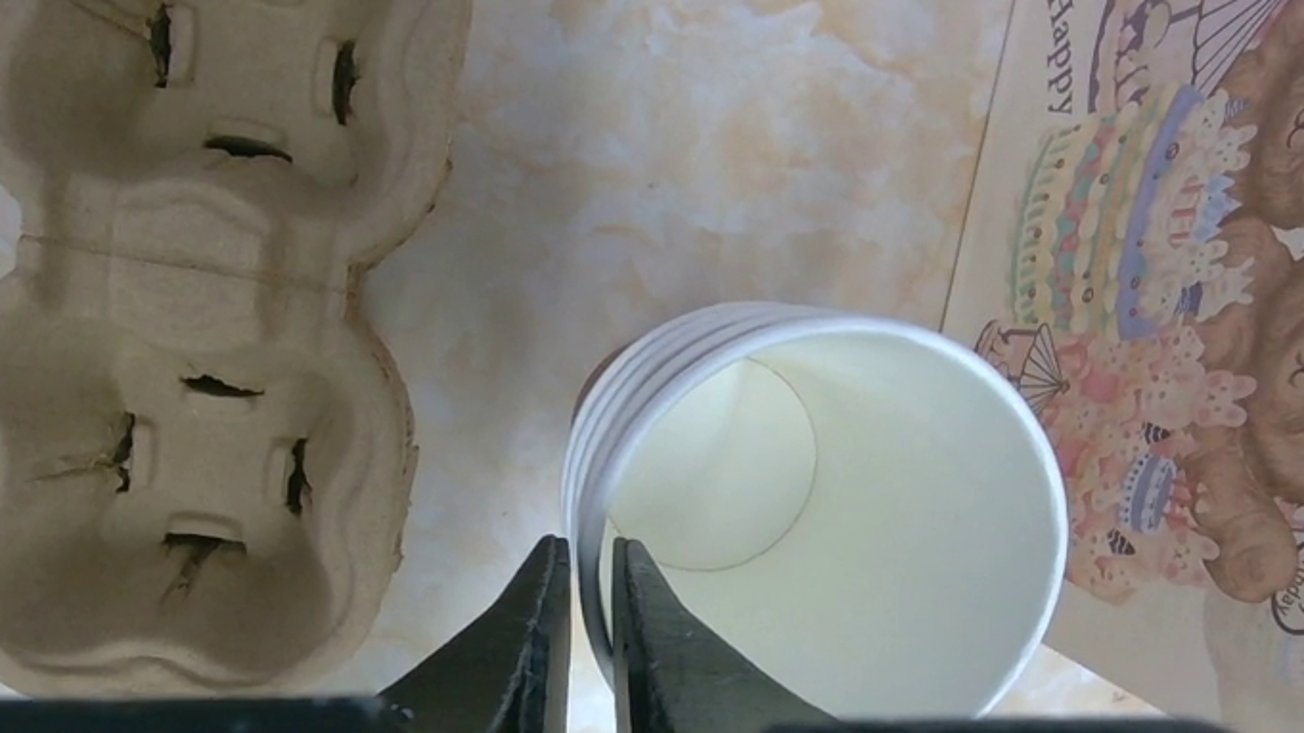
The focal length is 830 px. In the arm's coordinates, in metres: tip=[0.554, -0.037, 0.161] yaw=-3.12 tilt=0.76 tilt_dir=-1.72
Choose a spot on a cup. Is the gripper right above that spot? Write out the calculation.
Cup: at (810, 448)
Spot straight below the gripper: (527, 458)
Gap right in the image ~ 0.074 m
Gap up in the image ~ 0.009 m
Image right, in the arm's axes = (cos(yaw), sin(yaw)) = (cos(-3.12), sin(-3.12)) = (-1.000, -0.022)
Image up, in the arm's axes = (-sin(yaw), cos(yaw)) = (0.022, -1.000)
Move = gap right * image right + gap up * image up = 0.074 * (-1.000, -0.022) + 0.009 * (0.022, -1.000) = (-0.074, -0.011) m
Target = tip + move = (0.554, -0.037) + (-0.074, -0.011) = (0.480, -0.048) m
Distance to move = sqrt((-0.074)**2 + (-0.011)**2) = 0.075 m
Lined up (within 0.02 m)? 0.075 >= 0.02, so no
